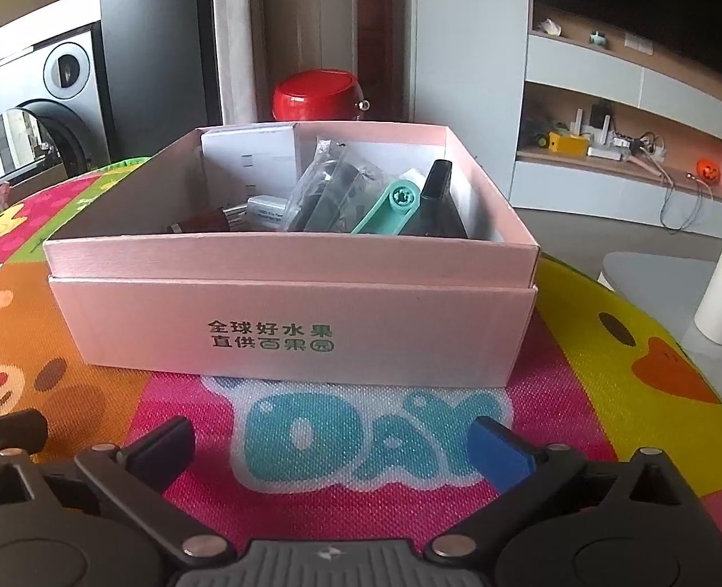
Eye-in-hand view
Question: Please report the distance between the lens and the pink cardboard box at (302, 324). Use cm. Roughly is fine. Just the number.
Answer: 16

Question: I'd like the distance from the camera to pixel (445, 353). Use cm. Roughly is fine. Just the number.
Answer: 16

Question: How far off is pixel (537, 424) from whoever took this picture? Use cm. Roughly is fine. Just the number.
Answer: 16

